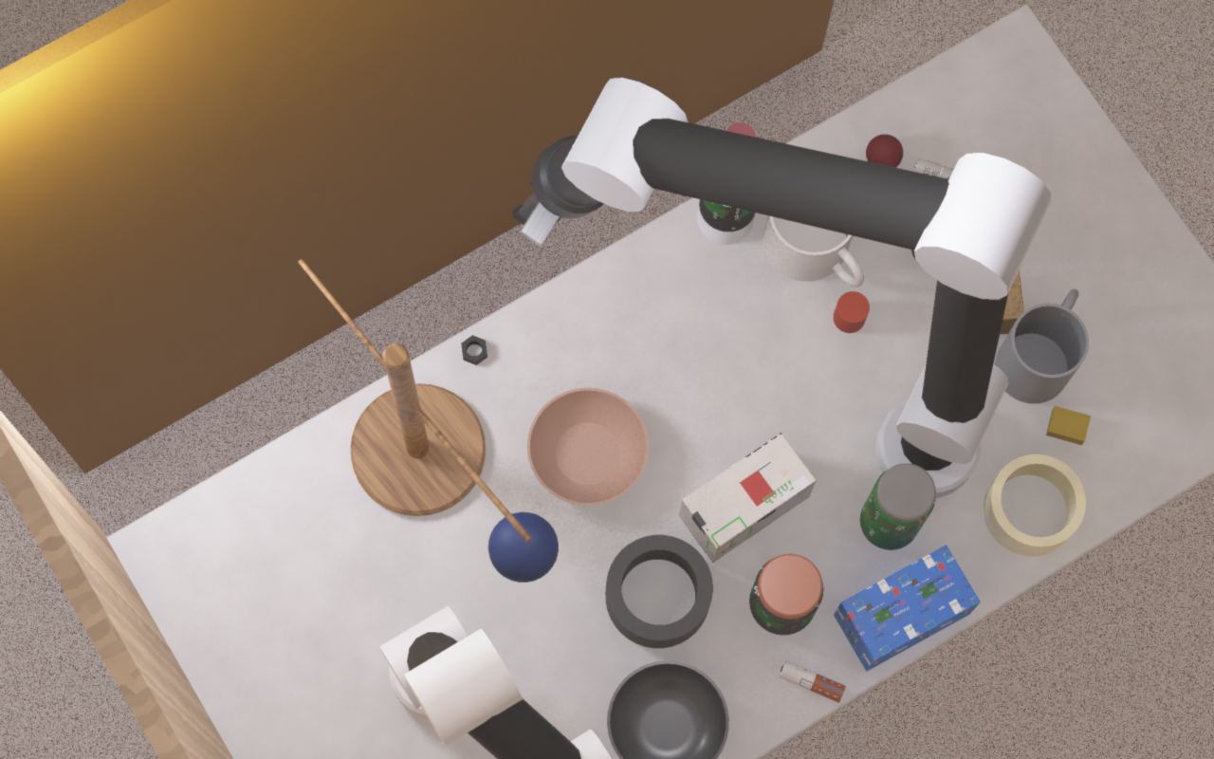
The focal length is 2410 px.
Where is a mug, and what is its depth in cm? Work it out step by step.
Position in the image: (1043, 351)
Edges: (1011, 395), (1071, 311)
Apparent size = √((1071 − 1011)² + (395 − 311)²) = 103 px
Actual size ≈ 10.8 cm
Depth = focal length × actual size ÷ apparent size = 2410 × 10.8 ÷ 103 = 252.7 cm
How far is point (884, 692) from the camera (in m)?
3.129
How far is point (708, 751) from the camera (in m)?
2.381
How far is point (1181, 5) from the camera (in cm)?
340.4
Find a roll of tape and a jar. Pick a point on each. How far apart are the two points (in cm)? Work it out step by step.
Roll of tape: at (1057, 479), depth ≈ 245.6 cm
Jar: at (897, 507), depth ≈ 232.8 cm
Gap across the image ≈ 18.0 cm
Depth gap = 245.6 − 232.8 = 12.8 cm
Total distance = √(gap across the image² + depth gap²) = √(18.0² + 12.8²) = 22.1 cm
